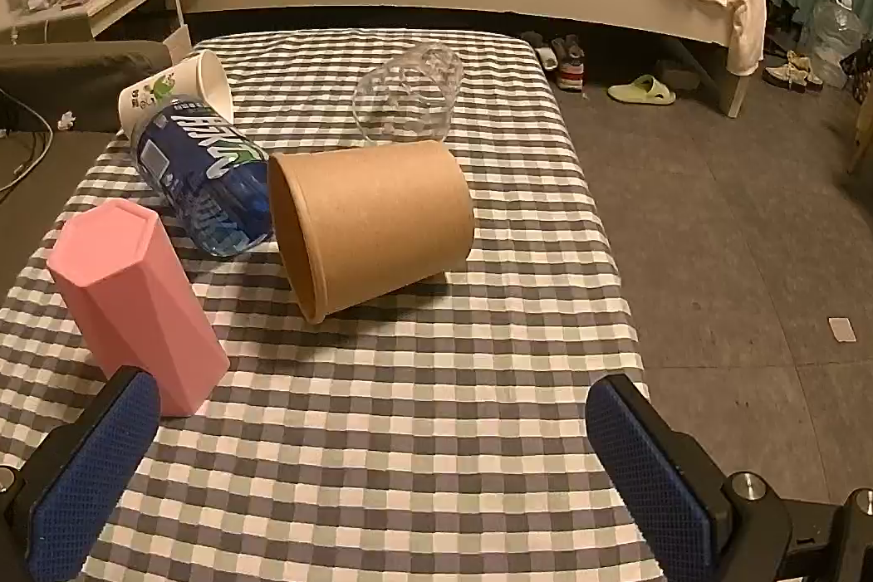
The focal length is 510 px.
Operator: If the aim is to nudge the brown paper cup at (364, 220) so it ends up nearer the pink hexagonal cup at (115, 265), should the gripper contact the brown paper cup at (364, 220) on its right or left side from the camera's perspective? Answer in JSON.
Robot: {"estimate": "right"}
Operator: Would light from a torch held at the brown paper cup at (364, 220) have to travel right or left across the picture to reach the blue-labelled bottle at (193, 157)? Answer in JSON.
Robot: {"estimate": "left"}
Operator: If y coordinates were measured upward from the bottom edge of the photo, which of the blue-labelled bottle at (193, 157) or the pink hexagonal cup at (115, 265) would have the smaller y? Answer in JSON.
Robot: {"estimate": "the pink hexagonal cup"}
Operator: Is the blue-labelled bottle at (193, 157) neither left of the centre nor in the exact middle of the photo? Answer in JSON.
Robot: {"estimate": "no"}
